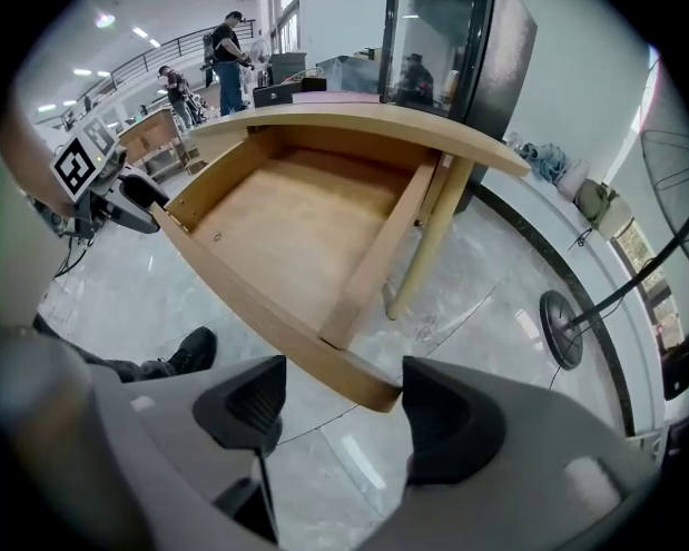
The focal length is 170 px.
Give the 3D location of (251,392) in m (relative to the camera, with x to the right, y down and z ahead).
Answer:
(-0.038, 0.048, 0.055)

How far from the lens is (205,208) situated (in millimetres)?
243

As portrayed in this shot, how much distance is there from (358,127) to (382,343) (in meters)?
0.474

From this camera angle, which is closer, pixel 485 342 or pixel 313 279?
pixel 313 279

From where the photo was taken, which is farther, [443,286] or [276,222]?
[443,286]

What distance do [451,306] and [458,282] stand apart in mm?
119

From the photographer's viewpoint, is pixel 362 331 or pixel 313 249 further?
pixel 362 331

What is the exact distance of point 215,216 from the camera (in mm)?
242

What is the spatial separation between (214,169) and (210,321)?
46.0 cm

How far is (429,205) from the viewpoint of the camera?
8.92 inches

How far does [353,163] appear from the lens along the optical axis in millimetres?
269

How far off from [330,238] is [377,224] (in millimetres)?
64

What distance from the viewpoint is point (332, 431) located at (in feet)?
1.063

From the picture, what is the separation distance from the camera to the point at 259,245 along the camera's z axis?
0.684ft

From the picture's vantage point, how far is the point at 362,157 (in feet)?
0.892

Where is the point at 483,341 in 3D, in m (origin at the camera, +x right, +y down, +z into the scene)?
(0.466, 0.220, 0.450)

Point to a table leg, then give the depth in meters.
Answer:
(426, 252), 0.296 meters

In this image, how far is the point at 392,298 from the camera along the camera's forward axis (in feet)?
1.737
